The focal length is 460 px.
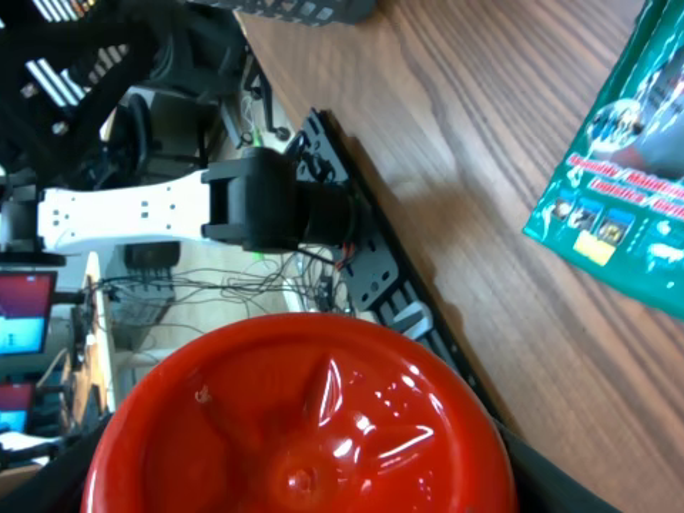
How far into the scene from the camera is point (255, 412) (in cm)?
7.9

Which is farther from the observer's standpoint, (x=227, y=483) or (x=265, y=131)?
(x=265, y=131)

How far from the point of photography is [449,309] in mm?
410

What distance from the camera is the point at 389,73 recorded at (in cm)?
47.3

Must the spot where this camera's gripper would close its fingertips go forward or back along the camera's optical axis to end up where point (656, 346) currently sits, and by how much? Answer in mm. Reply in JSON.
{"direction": "forward", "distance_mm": 196}

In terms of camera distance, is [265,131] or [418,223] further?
[265,131]

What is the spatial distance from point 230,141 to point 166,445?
2.506 metres

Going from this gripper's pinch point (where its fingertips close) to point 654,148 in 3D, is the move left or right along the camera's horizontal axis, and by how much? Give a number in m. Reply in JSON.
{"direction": "right", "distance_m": 0.186}

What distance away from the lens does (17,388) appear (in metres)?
1.639

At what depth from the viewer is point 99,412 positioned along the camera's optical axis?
1.336m

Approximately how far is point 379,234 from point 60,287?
149.8 cm

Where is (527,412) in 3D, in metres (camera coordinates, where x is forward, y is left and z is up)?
(0.352, -0.136, -0.115)

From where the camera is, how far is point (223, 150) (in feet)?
8.184

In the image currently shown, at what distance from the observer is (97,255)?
1.498m

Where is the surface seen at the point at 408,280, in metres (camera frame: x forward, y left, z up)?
(0.425, -0.059, -0.021)

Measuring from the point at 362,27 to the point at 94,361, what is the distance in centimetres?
134.9

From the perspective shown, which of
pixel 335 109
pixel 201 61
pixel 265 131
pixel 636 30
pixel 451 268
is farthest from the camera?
pixel 265 131

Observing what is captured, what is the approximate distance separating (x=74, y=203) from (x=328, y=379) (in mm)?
426

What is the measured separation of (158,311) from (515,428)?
9.638 ft

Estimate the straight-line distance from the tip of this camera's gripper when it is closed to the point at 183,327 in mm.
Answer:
2863

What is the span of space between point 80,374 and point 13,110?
5.442 ft

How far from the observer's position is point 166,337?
293.8cm

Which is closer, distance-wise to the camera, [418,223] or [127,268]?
[418,223]

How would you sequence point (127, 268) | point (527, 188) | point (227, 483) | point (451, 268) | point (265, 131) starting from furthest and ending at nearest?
point (127, 268), point (265, 131), point (451, 268), point (527, 188), point (227, 483)

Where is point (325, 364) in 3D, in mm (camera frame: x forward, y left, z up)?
(83, 3, -19)

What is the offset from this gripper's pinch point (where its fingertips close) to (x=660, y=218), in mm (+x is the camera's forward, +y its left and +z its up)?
(180, -188, 56)

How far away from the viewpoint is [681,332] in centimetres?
28.2
